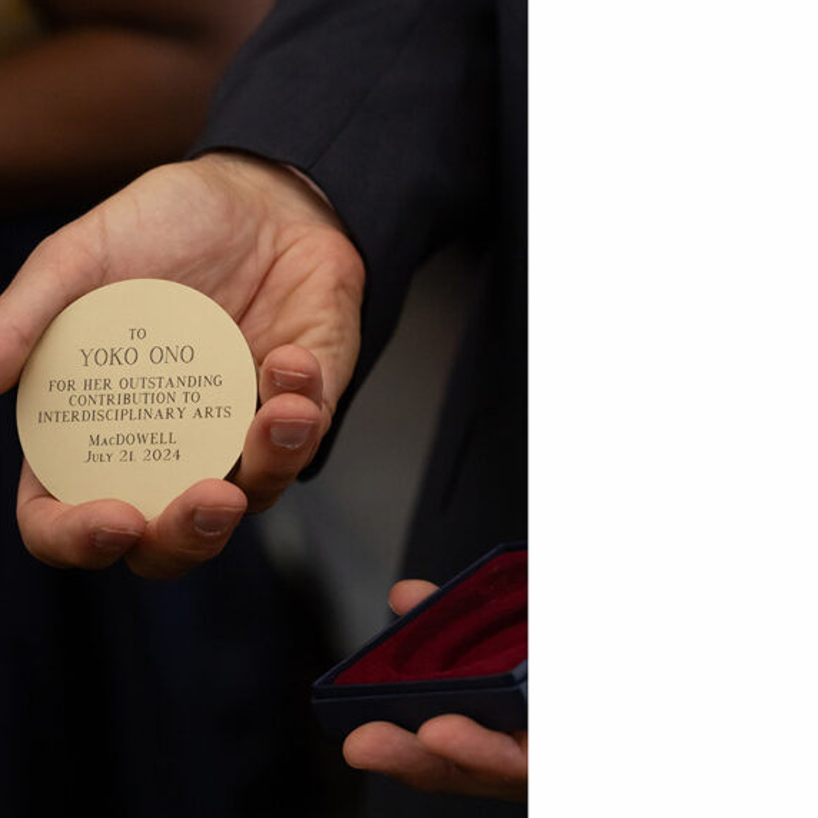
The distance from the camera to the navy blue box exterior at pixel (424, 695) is 0.612 m.
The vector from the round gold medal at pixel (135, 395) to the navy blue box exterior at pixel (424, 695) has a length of 0.130 m.
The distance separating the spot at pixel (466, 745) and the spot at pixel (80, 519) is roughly 0.135 m.
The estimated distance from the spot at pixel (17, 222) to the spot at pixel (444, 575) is 0.187 m.
